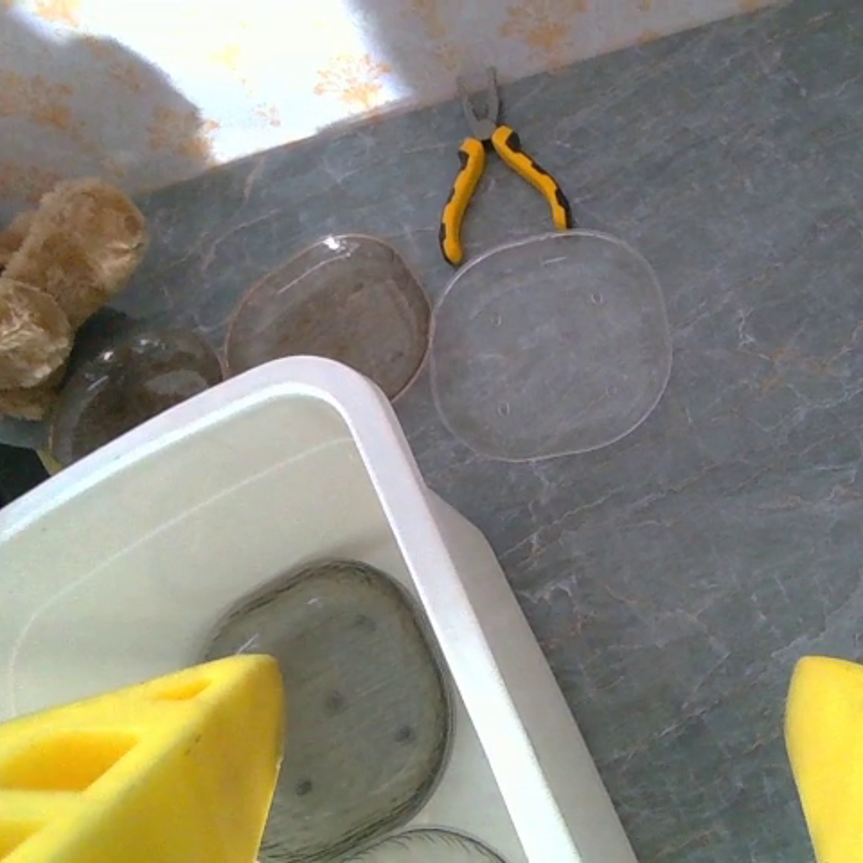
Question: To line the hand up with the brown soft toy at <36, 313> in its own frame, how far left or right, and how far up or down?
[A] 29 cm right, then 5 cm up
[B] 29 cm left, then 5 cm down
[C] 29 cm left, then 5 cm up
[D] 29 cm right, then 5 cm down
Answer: [B]

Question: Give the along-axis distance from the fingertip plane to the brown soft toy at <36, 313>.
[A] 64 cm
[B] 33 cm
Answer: [B]

